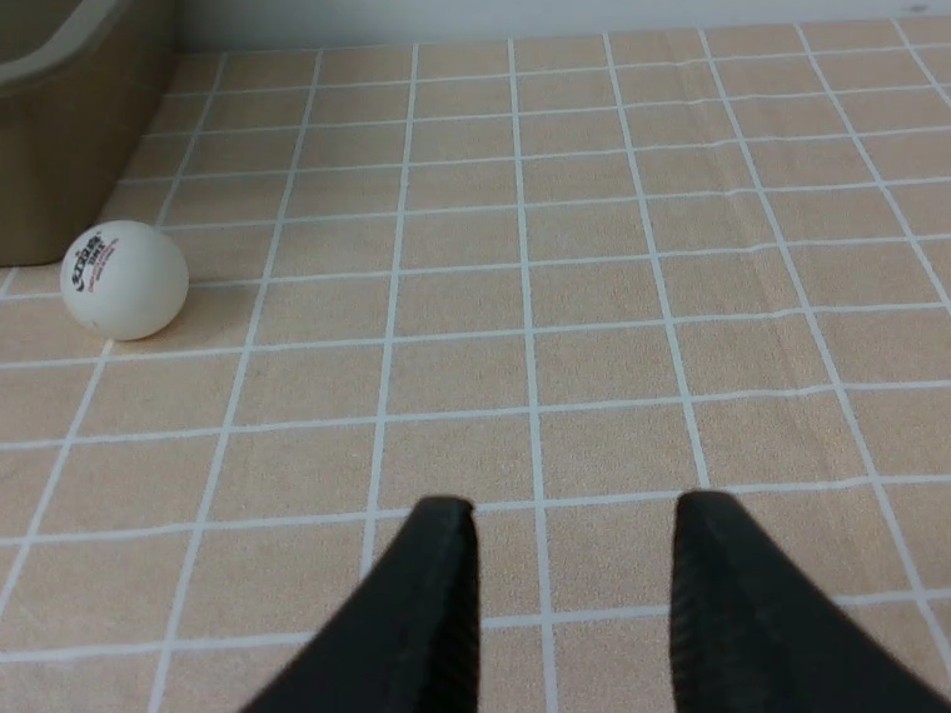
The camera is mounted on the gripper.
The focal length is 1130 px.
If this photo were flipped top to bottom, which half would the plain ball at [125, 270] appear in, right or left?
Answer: left
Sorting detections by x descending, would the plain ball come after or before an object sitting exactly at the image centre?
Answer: after
